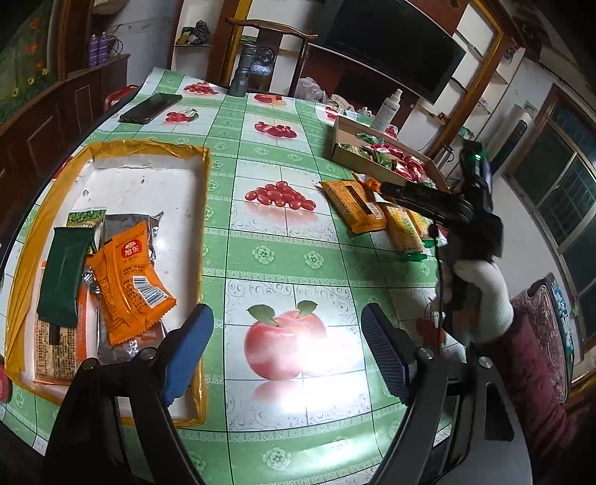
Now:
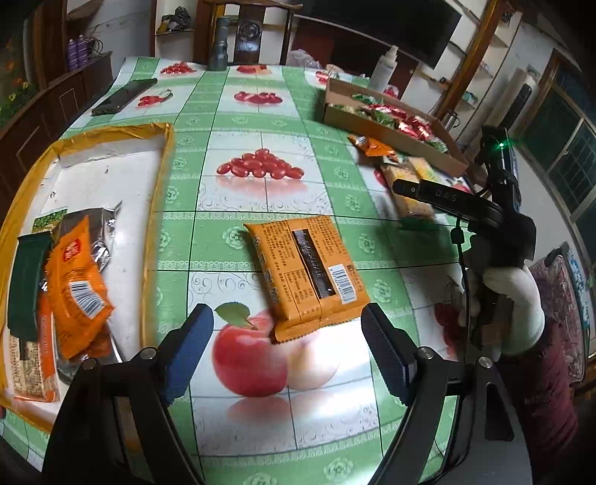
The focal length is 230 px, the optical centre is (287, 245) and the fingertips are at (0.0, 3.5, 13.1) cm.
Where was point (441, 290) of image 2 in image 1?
[422, 308]
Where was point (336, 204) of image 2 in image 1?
[341, 234]
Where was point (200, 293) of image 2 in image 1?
[235, 296]
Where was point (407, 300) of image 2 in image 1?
[394, 314]
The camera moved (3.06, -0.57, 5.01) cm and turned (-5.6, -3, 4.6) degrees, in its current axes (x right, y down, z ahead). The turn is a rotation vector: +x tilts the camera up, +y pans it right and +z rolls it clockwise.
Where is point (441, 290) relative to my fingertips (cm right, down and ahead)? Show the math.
Match in image 1: (422, 308)
Lens distortion: too large to triangulate
Depth ≈ 20.7 cm
Right of the camera ≈ 16.9 cm
Down from the camera ≈ 5.0 cm
From the fingertips = (right, down, depth) - fingertips = (16.9, 5.0, 20.7) - (0.0, 3.5, 13.1) = (16.9, 1.5, 7.6) cm
If I closed now, would that point be between the fingertips? no
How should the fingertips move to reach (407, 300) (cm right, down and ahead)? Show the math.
Match in image 1: (394, 314)
Lens distortion: too large to triangulate
Depth ≈ 19.2 cm
Right of the camera ≈ 11.4 cm
Down from the camera ≈ 5.3 cm
From the fingertips = (right, down, depth) - fingertips = (11.4, 5.3, 19.2) - (0.0, 3.5, 13.1) = (11.4, 1.8, 6.1) cm
If I closed now, would that point be between the fingertips? no
